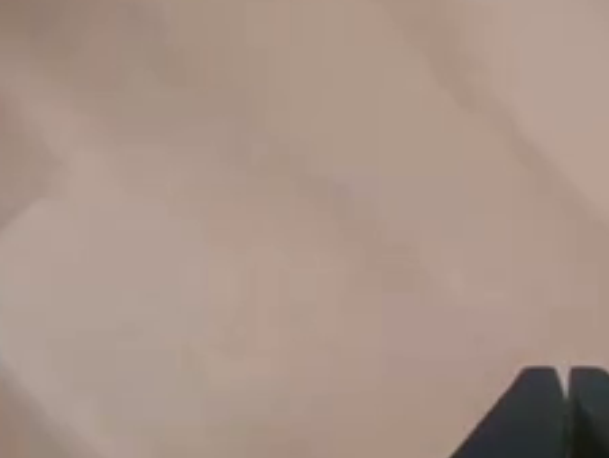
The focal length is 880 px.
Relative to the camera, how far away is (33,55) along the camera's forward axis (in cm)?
24.6

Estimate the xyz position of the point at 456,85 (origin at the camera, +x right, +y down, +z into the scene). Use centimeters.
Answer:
(4.4, -4.1, 24.8)

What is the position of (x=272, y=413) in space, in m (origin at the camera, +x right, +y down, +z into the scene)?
(-0.007, 0.047, 0.225)

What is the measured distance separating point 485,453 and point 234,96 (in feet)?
0.59

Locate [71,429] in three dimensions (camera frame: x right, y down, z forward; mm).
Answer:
(-55, 49, 223)

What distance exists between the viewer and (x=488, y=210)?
0.24 metres

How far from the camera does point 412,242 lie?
23.7 cm

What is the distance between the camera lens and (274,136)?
24.3cm

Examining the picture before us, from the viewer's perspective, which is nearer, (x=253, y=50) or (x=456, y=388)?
(x=456, y=388)

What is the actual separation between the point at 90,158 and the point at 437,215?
0.09 metres

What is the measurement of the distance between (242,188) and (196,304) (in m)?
0.03

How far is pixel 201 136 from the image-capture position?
0.24 metres

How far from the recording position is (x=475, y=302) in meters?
0.23

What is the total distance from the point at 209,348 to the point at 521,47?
122 millimetres

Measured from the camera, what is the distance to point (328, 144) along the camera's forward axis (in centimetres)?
24.3

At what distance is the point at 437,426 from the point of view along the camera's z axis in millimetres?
226

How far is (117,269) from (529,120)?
0.12m

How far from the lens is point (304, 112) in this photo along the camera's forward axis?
0.24m
